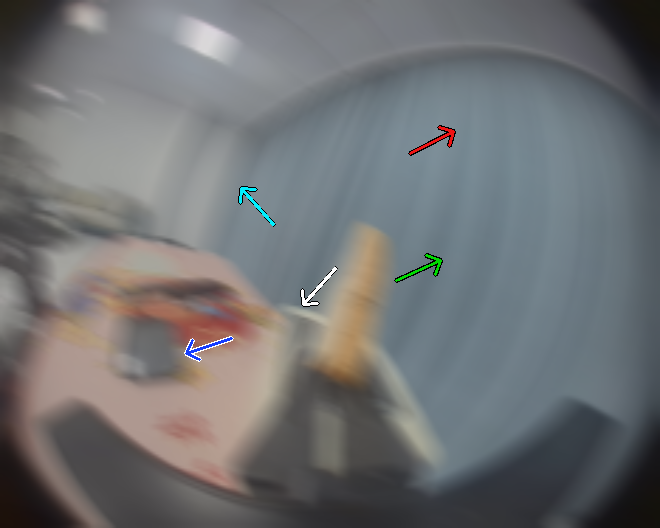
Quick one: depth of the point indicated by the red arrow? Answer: Close to 65.7 centimetres.
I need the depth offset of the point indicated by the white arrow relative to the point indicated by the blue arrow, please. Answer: The point indicated by the white arrow is 93.1 centimetres farther back.
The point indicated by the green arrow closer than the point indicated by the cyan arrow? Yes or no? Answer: Yes.
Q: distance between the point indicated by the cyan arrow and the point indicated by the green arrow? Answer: Close to 288.6 centimetres.
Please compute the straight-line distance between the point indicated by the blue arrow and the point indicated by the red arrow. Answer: Somewhere around 127.7 centimetres.
